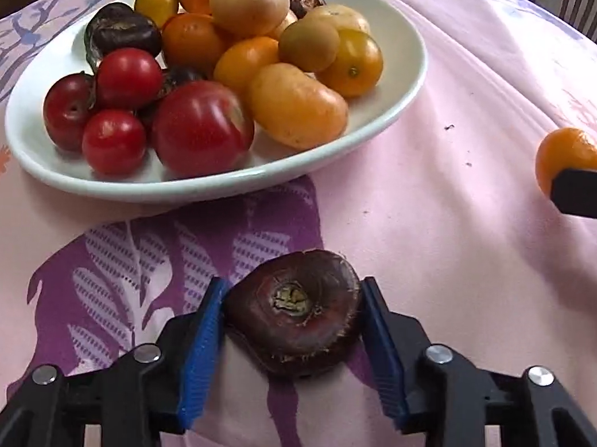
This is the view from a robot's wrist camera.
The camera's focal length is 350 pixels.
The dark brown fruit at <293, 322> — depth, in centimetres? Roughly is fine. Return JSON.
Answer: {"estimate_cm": 10}
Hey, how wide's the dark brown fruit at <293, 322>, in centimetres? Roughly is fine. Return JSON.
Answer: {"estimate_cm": 4}
